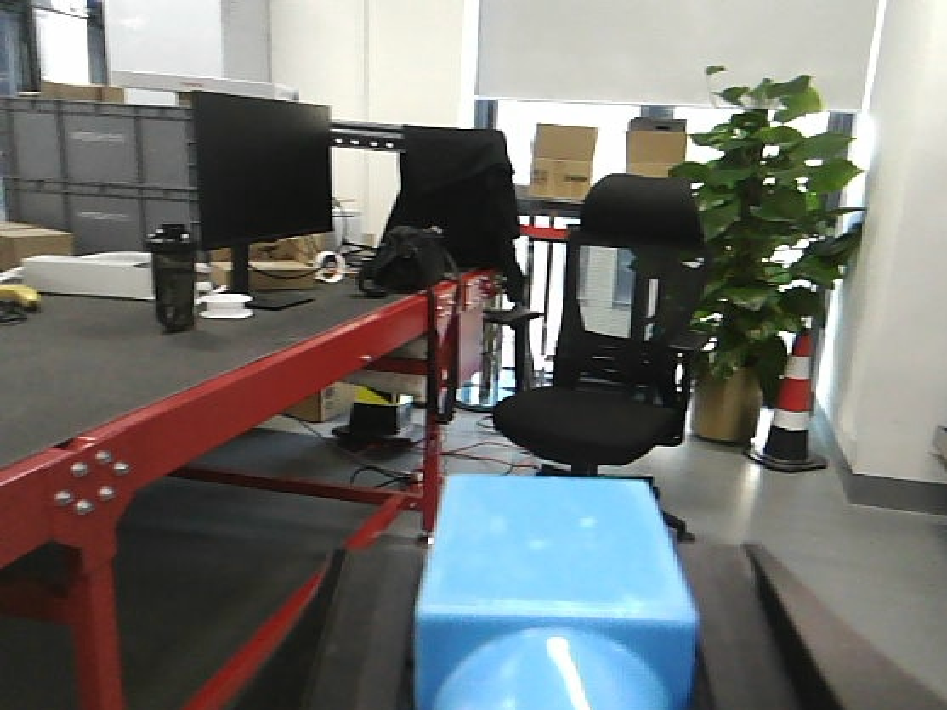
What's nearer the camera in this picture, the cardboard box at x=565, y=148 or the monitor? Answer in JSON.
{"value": "monitor"}
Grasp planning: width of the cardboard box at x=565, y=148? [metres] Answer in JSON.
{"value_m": 0.23}
